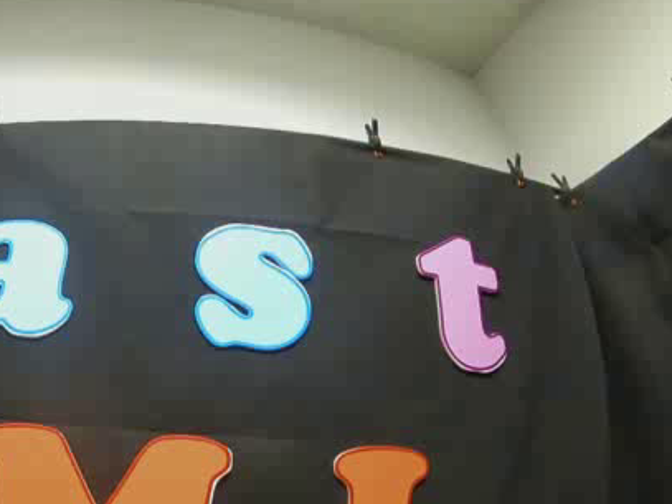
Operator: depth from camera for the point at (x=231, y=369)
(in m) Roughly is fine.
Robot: ~0.75 m
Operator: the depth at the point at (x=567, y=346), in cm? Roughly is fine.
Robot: ~102 cm
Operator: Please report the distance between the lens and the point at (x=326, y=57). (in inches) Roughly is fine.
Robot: ~75 in
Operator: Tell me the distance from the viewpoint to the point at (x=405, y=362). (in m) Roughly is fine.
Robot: ~0.86 m
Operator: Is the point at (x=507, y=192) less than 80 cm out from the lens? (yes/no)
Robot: No
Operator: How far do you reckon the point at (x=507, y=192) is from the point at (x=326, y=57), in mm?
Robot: ~1005 mm
